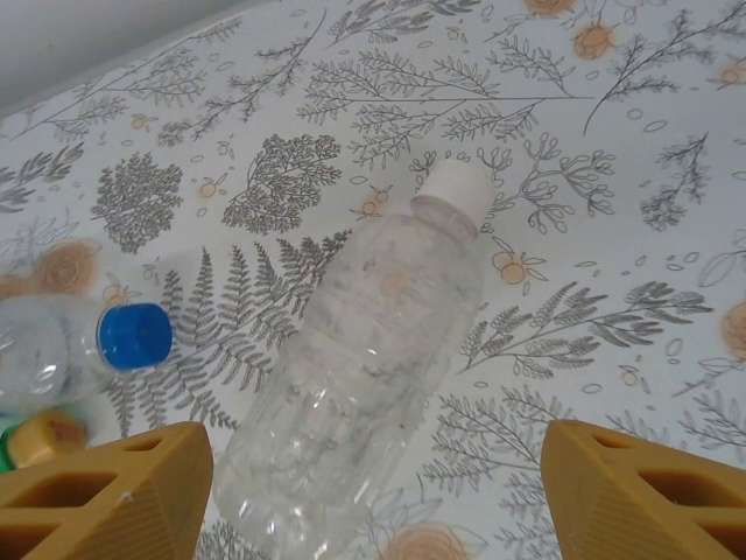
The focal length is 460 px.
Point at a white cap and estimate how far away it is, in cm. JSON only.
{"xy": [459, 183], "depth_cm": 18.6}
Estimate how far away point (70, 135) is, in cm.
29.2
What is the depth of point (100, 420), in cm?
23.7
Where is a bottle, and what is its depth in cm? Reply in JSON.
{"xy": [65, 344], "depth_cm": 20.4}
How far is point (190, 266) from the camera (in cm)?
25.2
